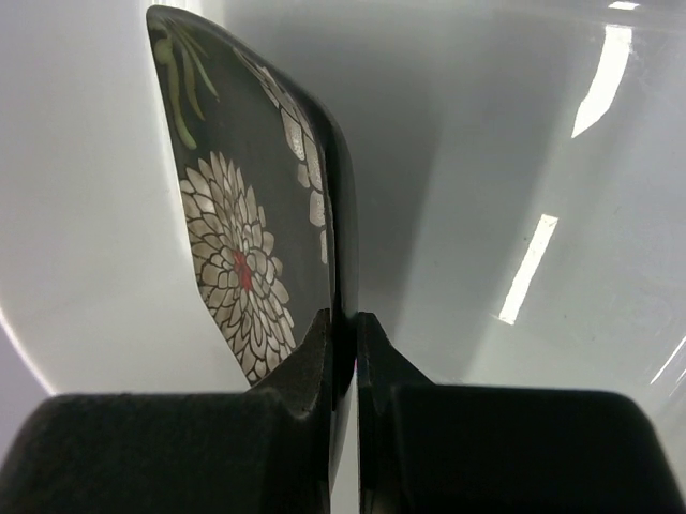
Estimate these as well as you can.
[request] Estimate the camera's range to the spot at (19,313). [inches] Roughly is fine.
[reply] 12 in
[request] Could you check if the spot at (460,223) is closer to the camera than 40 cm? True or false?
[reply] true
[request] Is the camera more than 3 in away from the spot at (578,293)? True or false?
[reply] true
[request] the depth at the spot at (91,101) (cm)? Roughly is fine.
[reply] 27 cm
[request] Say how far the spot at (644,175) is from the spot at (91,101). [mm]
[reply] 306 mm
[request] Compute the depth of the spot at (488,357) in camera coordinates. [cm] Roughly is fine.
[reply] 22 cm
